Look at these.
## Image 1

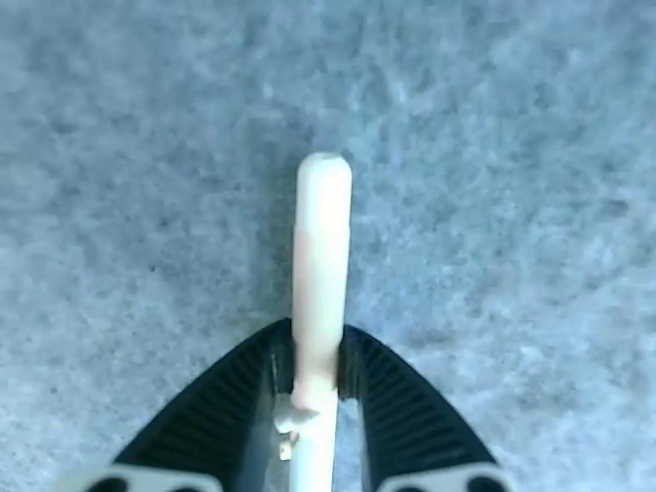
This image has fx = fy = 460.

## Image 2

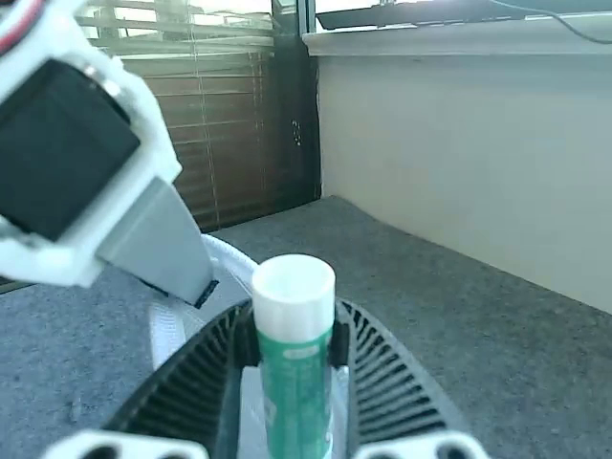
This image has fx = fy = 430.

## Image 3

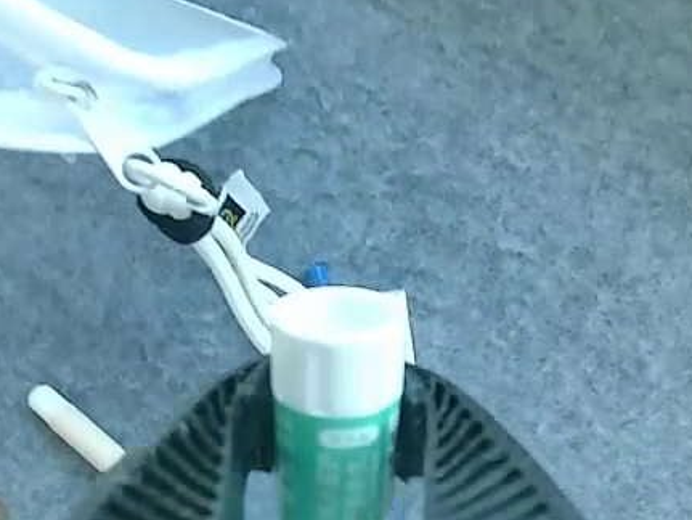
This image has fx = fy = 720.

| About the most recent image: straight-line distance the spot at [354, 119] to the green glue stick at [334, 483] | 23.9 cm |
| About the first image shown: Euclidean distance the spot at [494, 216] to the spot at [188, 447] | 8.5 cm |
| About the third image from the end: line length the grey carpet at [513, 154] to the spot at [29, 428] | 16.2 cm |
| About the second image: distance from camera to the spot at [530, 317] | 52.4 cm |
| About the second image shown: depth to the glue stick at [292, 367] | 11.2 cm |
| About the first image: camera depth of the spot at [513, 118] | 10.5 cm |
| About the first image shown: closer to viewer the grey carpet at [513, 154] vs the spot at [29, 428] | the grey carpet at [513, 154] |
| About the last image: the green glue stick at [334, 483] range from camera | 11.5 cm |
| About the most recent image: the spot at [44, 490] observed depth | 30.7 cm |
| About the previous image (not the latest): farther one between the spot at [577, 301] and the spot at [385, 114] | the spot at [385, 114] |
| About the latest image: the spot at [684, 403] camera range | 30.1 cm |
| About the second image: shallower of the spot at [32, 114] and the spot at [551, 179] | the spot at [32, 114] |
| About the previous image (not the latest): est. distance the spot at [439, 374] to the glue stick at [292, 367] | 37.4 cm |
